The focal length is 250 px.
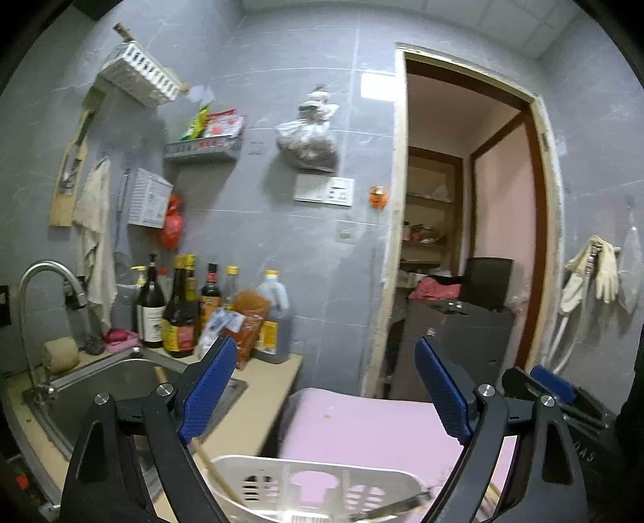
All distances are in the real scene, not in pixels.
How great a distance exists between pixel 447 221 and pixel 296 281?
1.735m

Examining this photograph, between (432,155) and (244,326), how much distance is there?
6.643 ft

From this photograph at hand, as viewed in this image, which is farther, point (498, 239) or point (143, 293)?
point (498, 239)

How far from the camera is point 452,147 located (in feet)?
5.855

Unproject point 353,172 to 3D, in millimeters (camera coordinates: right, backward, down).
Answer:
(89, -698, -298)

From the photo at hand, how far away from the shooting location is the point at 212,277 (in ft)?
2.272

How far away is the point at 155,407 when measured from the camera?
6.1 cm

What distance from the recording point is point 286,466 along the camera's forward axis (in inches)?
6.97

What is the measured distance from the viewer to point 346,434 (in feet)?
1.213

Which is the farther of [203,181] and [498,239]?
[498,239]

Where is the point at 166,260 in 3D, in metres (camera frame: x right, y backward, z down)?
(-0.541, -0.726, -0.037)

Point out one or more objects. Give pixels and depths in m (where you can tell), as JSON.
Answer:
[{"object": "pink cloth", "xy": [362, 422], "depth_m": 0.410}, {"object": "table", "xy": [257, 402], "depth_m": 0.440}, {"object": "wooden stick", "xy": [213, 471]}, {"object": "metal utensil handle", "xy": [398, 505]}, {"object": "sink", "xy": [100, 386]}]

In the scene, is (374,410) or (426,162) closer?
(374,410)

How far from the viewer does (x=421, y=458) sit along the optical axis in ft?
0.986

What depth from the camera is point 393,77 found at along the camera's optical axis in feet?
2.206

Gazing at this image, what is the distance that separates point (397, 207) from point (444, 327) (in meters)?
0.657

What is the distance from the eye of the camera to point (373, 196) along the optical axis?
0.679 metres

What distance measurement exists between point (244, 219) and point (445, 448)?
0.782m
